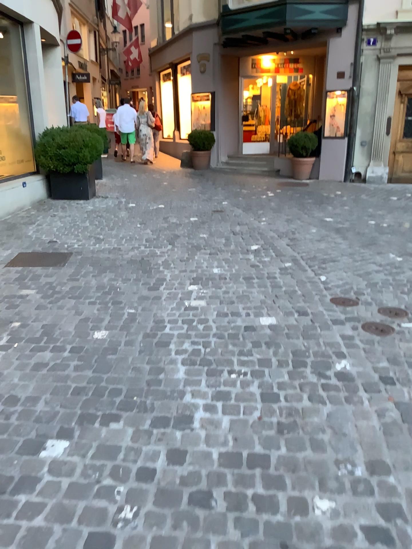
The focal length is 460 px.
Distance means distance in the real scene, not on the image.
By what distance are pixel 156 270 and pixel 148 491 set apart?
2.55m

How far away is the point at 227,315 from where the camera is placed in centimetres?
313

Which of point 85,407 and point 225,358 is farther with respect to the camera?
point 225,358

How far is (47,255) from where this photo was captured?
443 cm

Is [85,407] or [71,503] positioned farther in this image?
[85,407]

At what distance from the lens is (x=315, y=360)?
99.4 inches

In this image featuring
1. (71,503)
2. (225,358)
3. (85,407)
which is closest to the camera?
(71,503)

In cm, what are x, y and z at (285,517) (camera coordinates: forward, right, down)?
(151, 27, 83)

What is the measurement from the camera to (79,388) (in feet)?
7.37

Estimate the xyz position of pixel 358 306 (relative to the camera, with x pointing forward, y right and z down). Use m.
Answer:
(3.27, 1.10, 0.27)

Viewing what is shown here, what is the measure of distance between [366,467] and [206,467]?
614 millimetres

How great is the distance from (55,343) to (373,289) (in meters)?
2.41

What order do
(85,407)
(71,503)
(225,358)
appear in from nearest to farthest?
(71,503), (85,407), (225,358)

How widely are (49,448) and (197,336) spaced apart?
1195 millimetres

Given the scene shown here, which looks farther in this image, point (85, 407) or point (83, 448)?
point (85, 407)

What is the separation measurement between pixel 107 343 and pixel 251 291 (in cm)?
128

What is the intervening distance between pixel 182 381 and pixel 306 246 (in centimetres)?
289

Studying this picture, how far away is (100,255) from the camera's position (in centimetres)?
447

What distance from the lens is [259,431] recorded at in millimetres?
1951

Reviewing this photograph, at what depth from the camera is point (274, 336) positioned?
9.22ft

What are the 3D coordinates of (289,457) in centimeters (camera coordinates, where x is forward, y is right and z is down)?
(179, 33, 74)

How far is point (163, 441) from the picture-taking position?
1.88 metres

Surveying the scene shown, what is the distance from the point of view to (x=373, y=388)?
7.41 ft
